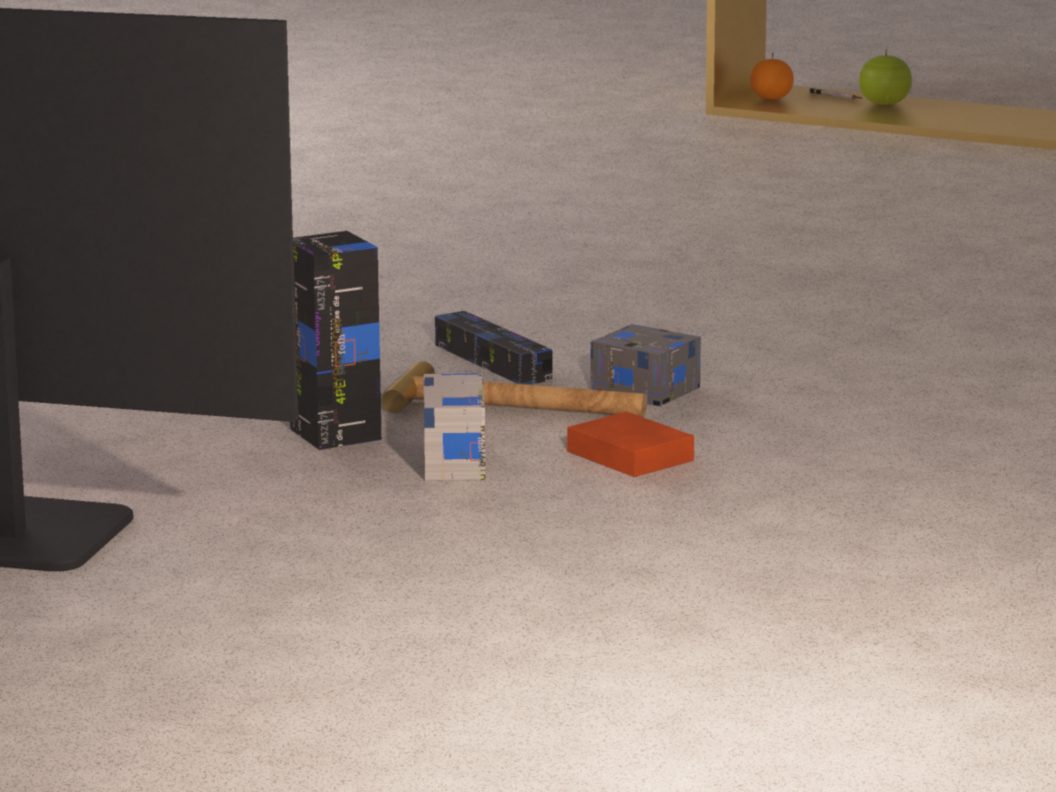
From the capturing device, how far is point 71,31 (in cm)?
276.0

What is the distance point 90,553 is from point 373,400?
0.43m

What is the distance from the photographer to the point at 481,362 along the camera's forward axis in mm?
3452

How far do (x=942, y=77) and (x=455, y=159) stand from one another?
98.0cm

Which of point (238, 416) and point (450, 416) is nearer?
point (238, 416)

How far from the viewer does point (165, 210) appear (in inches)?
109.81

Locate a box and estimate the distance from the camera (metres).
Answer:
[454,427], 3.062 metres

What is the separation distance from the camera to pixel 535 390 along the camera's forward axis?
3.29m

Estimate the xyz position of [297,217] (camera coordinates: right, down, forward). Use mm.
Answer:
(-313, -241, 4121)

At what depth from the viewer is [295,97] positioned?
4.87 metres

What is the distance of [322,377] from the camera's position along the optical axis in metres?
3.15

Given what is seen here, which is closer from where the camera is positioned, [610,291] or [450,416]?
[450,416]

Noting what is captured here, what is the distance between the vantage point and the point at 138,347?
9.307ft

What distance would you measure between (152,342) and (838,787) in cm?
82.5

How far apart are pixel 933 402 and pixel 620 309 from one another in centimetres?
50.1

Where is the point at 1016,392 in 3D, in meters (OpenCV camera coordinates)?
(0.539, -0.004, 3.358)

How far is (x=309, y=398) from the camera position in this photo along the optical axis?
10.428 feet

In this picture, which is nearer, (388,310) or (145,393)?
(145,393)
